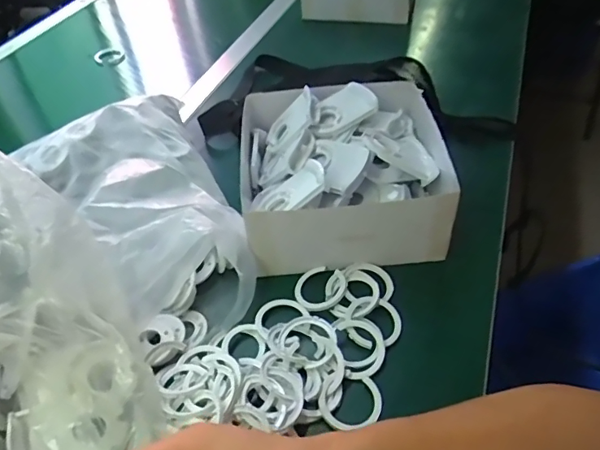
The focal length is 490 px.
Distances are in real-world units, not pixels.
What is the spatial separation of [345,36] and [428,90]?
30.9 centimetres

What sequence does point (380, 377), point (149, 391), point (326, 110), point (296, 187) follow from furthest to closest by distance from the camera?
point (326, 110), point (296, 187), point (380, 377), point (149, 391)

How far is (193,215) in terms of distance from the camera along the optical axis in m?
0.439

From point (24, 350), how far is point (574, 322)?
112.3 cm

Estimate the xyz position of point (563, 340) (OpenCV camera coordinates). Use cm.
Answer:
(59.9, 26.3, 111.8)

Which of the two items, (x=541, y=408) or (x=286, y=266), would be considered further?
(x=286, y=266)

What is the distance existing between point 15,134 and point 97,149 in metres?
2.070

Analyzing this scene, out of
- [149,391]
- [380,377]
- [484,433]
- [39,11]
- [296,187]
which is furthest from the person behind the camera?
[39,11]

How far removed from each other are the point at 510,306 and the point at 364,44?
65.6 cm

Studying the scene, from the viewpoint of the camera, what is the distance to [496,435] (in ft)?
1.053

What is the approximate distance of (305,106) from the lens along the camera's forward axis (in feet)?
1.791

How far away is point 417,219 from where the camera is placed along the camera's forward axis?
18.26 inches

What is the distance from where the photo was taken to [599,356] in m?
1.121

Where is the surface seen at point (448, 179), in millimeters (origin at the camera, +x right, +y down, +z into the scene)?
(153, -47, 509)

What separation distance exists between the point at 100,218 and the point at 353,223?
0.237m

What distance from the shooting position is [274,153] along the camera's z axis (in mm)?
571

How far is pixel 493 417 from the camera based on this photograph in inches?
13.12

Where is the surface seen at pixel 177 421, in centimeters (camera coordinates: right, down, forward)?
(-9.4, 15.2, 38.0)

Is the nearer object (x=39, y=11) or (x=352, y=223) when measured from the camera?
(x=352, y=223)

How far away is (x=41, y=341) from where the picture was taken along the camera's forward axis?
0.359 meters

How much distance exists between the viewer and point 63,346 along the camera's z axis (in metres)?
0.366

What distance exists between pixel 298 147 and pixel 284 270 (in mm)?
127

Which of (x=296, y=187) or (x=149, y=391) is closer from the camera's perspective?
(x=149, y=391)
